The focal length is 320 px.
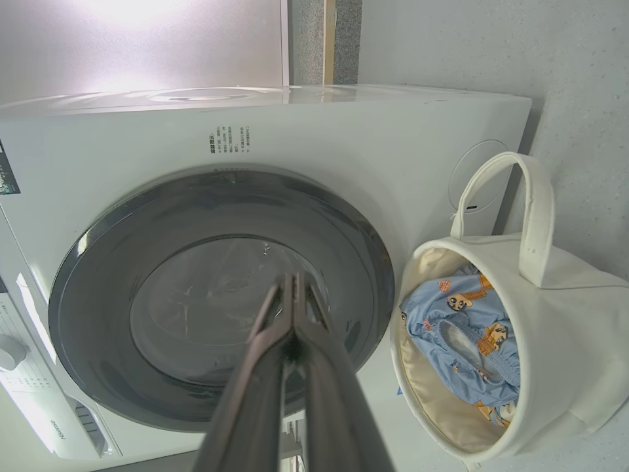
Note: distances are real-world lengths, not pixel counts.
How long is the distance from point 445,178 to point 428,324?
0.22 meters

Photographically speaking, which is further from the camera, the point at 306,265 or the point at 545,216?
the point at 306,265

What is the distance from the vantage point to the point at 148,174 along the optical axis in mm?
379

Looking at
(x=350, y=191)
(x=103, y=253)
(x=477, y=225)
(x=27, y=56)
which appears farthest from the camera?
(x=27, y=56)

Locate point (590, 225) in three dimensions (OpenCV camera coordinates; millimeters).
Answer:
(375, -14, 451)

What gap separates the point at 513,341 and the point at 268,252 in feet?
1.12

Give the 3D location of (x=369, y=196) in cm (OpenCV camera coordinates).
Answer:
(7.7, -5.7, 47.1)

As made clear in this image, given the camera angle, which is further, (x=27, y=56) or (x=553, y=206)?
(x=27, y=56)

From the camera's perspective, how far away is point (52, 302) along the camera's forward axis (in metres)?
0.38

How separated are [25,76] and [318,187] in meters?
0.99

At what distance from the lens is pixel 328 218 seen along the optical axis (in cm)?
42.2

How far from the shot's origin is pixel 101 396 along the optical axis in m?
0.47

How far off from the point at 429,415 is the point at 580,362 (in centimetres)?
24.6

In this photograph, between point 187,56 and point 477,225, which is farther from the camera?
point 187,56

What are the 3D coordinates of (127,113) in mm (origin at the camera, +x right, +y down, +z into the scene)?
(-208, -137, 344)

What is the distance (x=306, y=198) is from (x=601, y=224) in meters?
0.39

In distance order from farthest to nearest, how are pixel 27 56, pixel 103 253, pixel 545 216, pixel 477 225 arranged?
pixel 27 56, pixel 477 225, pixel 103 253, pixel 545 216

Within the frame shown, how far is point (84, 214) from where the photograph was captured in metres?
0.38

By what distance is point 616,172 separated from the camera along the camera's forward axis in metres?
0.41

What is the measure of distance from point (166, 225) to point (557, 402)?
483 mm

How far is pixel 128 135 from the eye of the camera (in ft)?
1.16

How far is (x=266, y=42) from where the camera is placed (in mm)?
948

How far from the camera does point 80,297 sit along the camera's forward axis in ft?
1.30
